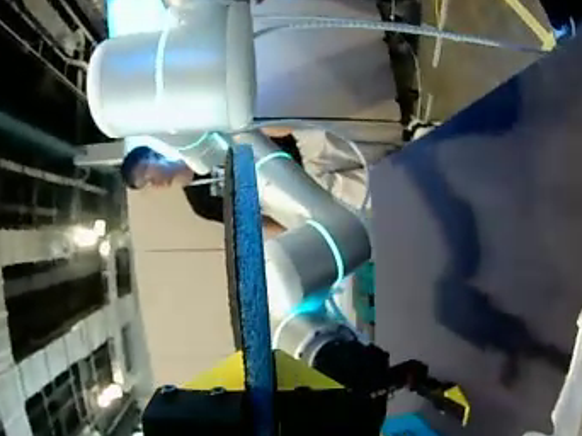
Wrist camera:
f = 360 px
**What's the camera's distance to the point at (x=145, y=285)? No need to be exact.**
2.2 m

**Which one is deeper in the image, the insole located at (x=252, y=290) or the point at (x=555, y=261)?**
The point at (x=555, y=261)

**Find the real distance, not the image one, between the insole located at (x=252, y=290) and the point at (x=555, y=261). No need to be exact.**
0.5 m

